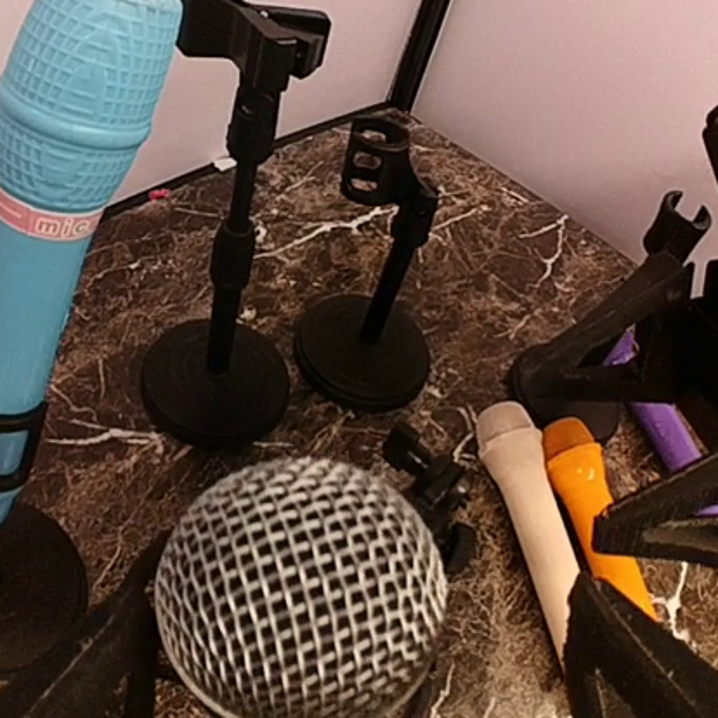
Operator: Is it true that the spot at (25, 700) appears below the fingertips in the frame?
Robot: Yes
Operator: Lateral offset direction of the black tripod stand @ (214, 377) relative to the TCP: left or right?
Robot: Left
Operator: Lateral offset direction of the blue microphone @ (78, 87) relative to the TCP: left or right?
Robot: Left
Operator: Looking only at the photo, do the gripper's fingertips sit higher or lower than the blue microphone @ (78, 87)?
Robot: Lower
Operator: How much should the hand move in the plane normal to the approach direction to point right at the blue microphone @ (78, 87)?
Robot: 6.6cm left and 8.3cm up
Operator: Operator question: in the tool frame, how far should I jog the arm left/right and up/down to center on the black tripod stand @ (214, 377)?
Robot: 9.8cm left and 12.6cm down
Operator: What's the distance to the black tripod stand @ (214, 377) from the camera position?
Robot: 41.2cm
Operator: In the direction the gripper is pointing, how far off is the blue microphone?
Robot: 7.1cm
